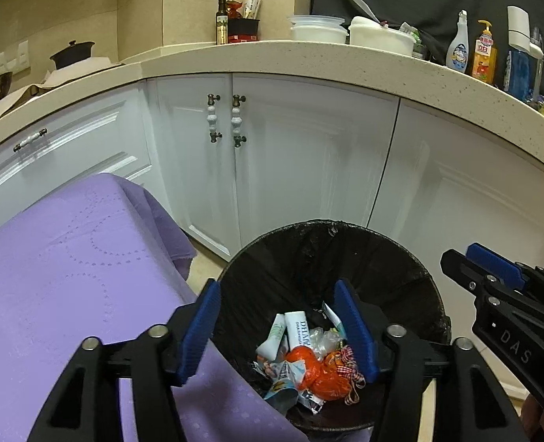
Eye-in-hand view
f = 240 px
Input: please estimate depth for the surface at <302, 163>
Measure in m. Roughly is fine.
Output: Roughly 0.47 metres
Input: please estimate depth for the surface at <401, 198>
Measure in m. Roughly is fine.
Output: Roughly 0.38 metres
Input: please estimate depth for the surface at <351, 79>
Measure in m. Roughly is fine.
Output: Roughly 0.30 metres
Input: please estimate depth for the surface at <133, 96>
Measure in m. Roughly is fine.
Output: Roughly 0.62 metres
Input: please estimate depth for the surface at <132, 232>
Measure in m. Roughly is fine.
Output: Roughly 0.22 metres
